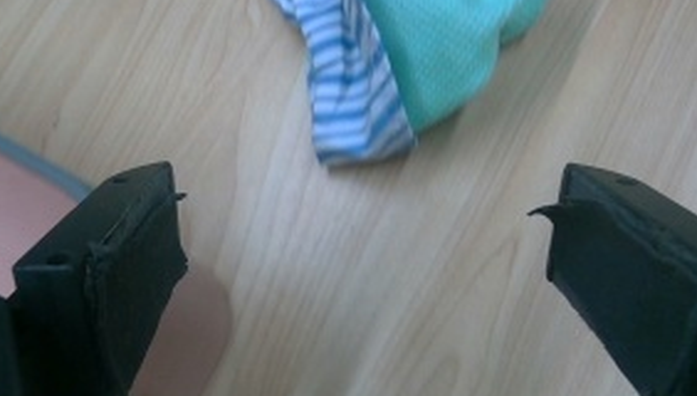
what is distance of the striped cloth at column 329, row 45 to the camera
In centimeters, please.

22.8 centimeters.

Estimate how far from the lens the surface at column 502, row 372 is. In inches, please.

Depth: 7.4 inches.

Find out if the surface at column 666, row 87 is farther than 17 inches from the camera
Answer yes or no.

no

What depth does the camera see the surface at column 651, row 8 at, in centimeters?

Somewhere near 21.6 centimeters.

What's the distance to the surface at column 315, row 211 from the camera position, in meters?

I'd say 0.223 meters.

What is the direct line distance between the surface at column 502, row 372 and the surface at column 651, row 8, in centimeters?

About 15.3 centimeters.

